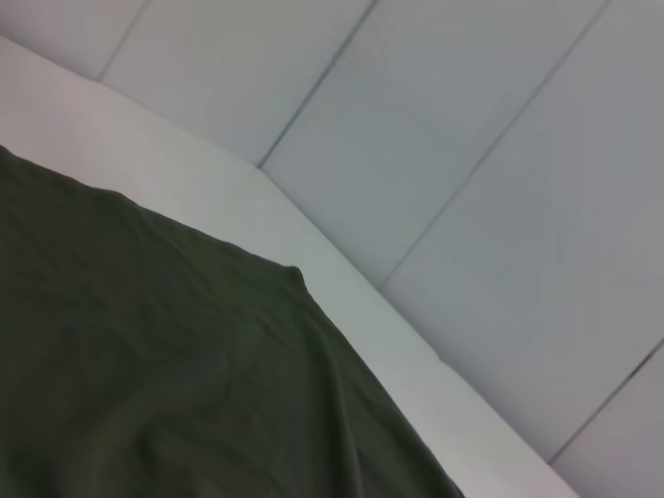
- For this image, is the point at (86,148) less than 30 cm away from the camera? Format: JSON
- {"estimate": false}
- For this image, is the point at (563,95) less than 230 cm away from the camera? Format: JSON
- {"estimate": true}
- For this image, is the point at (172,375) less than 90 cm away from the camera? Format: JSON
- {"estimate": true}
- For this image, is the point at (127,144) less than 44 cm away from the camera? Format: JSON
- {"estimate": false}
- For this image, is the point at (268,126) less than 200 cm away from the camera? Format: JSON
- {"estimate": true}
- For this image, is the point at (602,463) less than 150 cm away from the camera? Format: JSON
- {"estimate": true}
